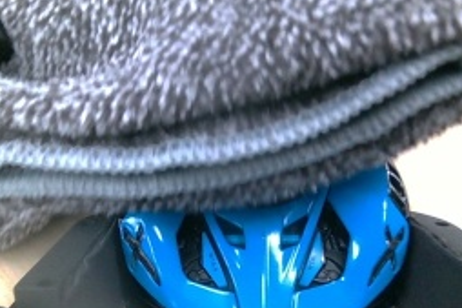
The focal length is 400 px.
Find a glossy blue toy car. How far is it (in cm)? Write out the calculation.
Location: (264, 279)
Opposite edges: (129, 305), (404, 253)
Apparent span = √((404 − 129)² + (305 − 253)²) = 280 px
Actual span ≈ 6.0 cm
Distance from the camera = focal length × actual span / apparent span = 400 × 6.0 / 280 = 8.6 cm
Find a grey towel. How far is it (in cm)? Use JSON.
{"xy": [171, 101], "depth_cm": 7.0}
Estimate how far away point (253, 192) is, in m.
0.082
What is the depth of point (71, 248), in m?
0.073
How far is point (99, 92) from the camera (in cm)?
7.2
